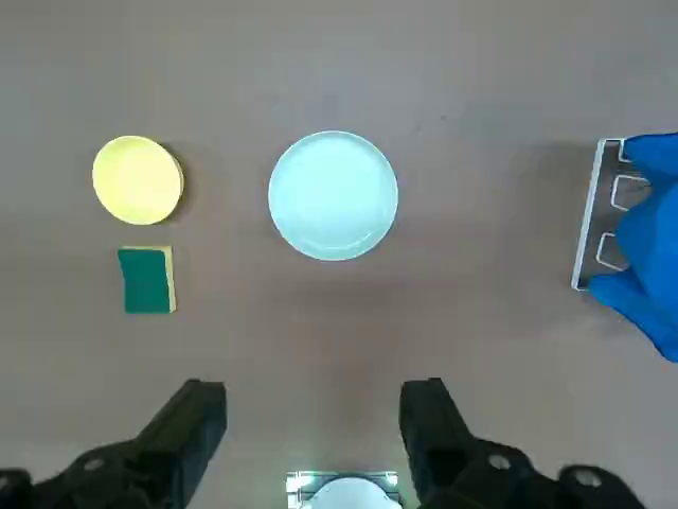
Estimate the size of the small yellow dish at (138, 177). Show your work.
Real size ≈ 11.6 cm
Edges: (110, 213), (162, 147)
Apparent size = √((162 - 110)² + (213 - 147)²) = 84 px
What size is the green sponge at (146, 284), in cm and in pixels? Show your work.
Real size ≈ 10.6 cm
Edges: (144, 247), (149, 313)
Apparent size = √((149 - 144)² + (313 - 247)²) = 66 px
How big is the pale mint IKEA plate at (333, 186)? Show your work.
Real size ≈ 18.3 cm
Edges: (287, 150), (379, 241)
Apparent size = √((379 - 287)² + (241 - 150)²) = 129 px
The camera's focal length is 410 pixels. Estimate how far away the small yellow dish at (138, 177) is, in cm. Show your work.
Depth = focal length · real size / apparent size = 410 · 11.6 / 84 = 56.6 cm
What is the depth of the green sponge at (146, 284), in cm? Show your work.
Depth = focal length · real size / apparent size = 410 · 10.6 / 66 = 65.8 cm
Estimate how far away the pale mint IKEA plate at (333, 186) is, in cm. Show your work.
Depth = focal length · real size / apparent size = 410 · 18.3 / 129 = 58.2 cm
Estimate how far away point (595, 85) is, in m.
0.562
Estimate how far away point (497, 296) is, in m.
0.642
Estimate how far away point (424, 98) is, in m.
0.566
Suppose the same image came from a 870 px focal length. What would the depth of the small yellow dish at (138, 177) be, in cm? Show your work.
Depth = focal length · real size / apparent size = 870 · 11.6 / 84 = 120.1 cm
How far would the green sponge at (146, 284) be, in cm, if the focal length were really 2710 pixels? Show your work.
Depth = focal length · real size / apparent size = 2710 · 10.6 / 66 = 435.2 cm
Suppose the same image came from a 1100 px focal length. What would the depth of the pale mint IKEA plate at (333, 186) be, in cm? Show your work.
Depth = focal length · real size / apparent size = 1100 · 18.3 / 129 = 156.0 cm
